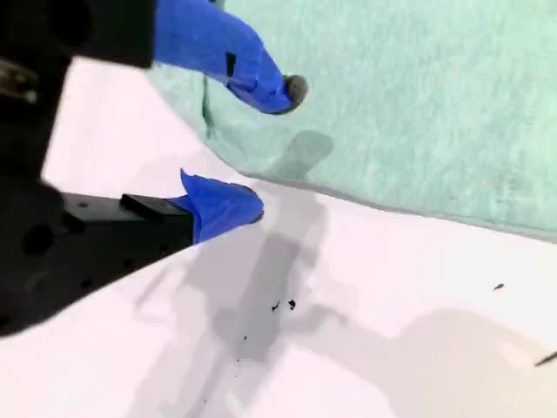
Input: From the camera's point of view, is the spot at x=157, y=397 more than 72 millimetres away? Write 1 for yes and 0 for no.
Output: 1
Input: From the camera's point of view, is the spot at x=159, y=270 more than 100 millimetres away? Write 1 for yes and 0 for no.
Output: 1
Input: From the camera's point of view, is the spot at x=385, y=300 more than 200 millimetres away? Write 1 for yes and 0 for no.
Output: 0
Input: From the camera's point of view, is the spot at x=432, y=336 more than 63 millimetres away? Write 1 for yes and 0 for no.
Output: 1
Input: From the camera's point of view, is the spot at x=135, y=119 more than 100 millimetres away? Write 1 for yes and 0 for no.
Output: 1
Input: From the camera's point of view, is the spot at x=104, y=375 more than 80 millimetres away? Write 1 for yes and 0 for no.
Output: 1
